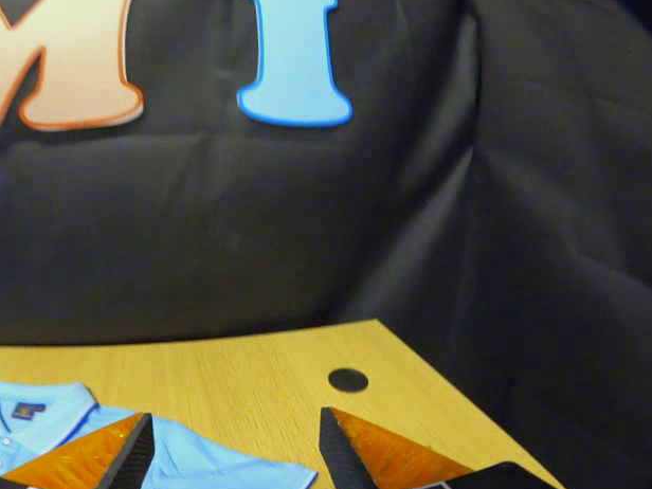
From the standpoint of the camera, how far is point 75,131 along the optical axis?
28.9 cm

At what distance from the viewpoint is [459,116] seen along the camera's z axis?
2.112ft

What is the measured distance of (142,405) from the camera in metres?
0.295

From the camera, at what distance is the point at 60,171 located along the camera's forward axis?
292 millimetres

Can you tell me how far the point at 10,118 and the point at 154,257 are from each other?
281 mm

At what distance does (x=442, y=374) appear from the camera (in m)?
0.810

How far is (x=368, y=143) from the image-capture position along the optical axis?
0.513 meters

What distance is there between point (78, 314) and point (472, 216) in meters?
0.787

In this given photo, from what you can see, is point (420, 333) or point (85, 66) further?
point (420, 333)

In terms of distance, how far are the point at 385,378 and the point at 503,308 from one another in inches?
16.71

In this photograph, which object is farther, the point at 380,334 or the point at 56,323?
the point at 380,334

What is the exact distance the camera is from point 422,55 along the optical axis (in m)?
0.549

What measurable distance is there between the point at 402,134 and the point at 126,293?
0.519m

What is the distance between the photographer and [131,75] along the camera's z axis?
0.308 meters

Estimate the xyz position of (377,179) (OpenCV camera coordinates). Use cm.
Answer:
(8.7, -12.0, 54.3)

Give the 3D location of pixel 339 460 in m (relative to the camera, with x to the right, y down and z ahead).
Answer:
(0.011, 0.094, 0.107)

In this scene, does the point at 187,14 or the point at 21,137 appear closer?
the point at 21,137

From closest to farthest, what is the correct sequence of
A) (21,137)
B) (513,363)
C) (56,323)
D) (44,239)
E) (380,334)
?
(21,137) < (44,239) < (56,323) < (380,334) < (513,363)

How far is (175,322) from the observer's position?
1.402 feet

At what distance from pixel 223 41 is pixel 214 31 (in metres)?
0.023

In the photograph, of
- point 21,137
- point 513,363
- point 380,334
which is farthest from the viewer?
point 513,363

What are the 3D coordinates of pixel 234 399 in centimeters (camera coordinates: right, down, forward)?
(-9.7, 20.3, 34.2)

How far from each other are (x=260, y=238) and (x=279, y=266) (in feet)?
0.193
